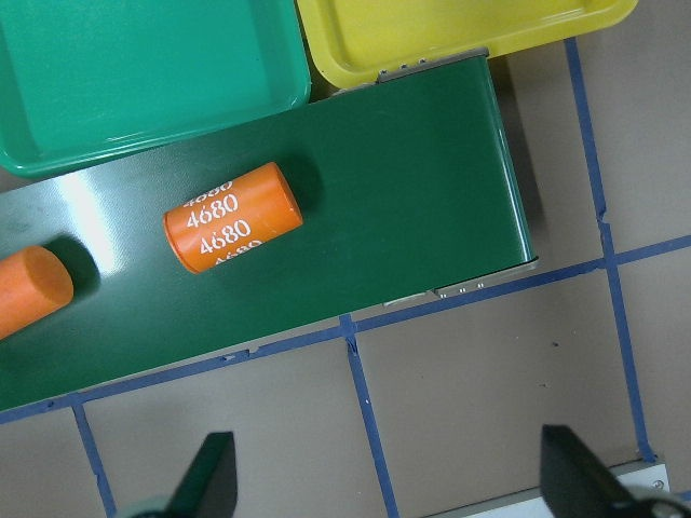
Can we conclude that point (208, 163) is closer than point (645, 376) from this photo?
Yes

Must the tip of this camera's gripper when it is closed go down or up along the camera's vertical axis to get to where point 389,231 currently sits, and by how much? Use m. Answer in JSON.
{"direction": "up", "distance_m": 0.077}

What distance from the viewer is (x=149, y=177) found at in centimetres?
35.0

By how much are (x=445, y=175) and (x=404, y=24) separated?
0.144m

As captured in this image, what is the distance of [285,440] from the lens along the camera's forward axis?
448 mm

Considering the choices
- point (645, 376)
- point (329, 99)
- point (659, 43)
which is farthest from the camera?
point (645, 376)

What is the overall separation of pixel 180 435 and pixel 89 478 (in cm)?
9.2

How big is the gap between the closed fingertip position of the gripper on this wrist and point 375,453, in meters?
0.316

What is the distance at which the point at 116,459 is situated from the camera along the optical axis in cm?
44.4

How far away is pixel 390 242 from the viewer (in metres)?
0.357

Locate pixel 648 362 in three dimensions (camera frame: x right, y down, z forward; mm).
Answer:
(272, 93, 453)

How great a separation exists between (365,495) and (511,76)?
1.279 feet

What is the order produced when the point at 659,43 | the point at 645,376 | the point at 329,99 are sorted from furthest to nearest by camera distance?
the point at 645,376 → the point at 659,43 → the point at 329,99

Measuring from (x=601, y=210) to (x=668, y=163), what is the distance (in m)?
0.070

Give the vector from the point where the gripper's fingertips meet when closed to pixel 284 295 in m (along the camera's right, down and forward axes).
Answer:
(-0.057, -0.032, 0.199)

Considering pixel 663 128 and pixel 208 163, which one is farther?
pixel 663 128

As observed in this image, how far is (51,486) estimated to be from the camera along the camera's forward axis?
0.445 meters

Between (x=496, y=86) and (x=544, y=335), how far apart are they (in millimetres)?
219

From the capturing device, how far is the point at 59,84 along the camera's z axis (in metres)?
0.403

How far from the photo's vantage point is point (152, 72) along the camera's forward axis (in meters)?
0.404

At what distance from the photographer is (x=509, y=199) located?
1.170ft

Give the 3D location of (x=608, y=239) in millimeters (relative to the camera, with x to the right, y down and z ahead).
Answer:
(227, -18, 438)

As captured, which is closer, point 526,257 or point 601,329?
point 526,257

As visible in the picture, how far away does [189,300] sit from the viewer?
0.358 meters

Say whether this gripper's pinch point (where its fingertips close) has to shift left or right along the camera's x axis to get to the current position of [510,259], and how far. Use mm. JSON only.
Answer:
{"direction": "right", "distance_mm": 105}

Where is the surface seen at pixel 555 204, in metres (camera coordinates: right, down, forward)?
(0.179, -0.047, 0.432)

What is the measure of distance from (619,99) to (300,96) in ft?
0.881
